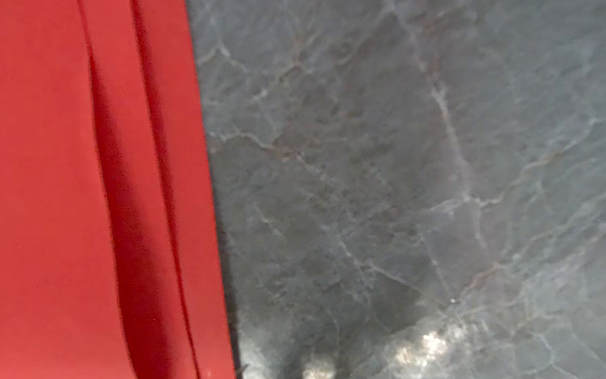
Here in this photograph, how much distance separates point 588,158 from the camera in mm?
78

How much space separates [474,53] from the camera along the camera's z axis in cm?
7.5

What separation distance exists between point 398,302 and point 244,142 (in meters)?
0.048

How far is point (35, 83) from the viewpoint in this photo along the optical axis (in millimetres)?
78

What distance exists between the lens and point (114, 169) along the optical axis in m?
0.080

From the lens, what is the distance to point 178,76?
0.077 m

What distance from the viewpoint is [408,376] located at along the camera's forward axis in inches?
3.60

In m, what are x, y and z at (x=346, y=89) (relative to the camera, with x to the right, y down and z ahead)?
(0.009, -0.018, 0.078)

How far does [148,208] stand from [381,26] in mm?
57

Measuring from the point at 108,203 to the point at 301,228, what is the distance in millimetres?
41

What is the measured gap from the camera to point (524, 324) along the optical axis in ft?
0.286

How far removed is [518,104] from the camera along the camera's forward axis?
3.02 inches

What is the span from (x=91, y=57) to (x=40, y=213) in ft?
0.107

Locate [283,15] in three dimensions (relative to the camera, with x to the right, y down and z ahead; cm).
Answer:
(-0.4, -3.0, 7.5)

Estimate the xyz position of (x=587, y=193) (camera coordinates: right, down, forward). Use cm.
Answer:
(6.0, 0.1, 8.0)

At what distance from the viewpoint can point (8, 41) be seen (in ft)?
0.251

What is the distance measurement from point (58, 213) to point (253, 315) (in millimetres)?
47
